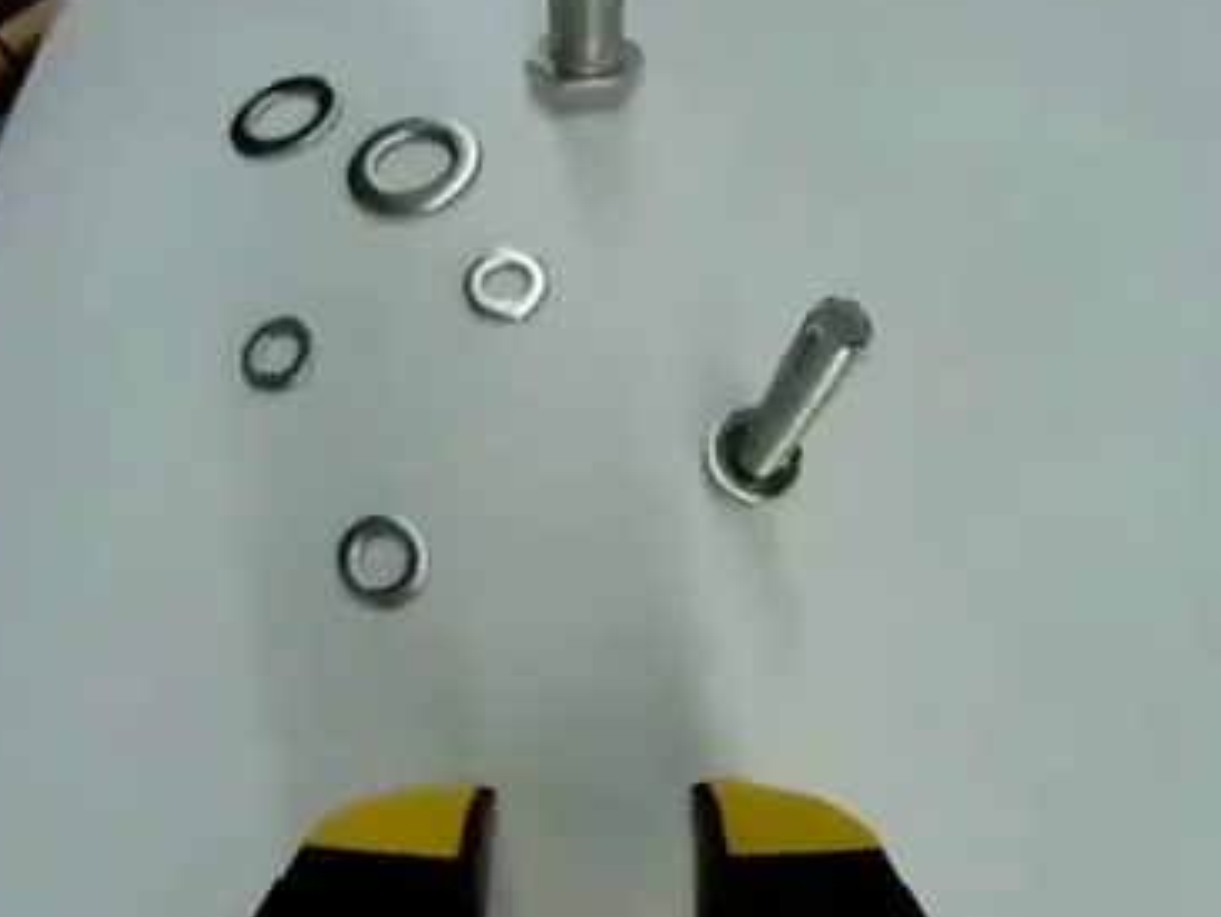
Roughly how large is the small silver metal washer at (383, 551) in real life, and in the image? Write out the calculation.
Real size ≈ 1.9 cm
Endpoints: (383, 517), (383, 607)
Apparent size = 607 - 517 = 90 px
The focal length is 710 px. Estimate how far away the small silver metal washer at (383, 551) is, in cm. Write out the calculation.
Distance = focal length × real size / apparent size = 710 × 1.9 / 90 = 15.0 cm
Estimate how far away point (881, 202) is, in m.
0.17
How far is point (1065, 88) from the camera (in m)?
0.19
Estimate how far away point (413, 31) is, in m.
0.20
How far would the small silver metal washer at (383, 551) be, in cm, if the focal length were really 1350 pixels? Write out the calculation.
Distance = focal length × real size / apparent size = 1350 × 1.9 / 90 = 28.5 cm
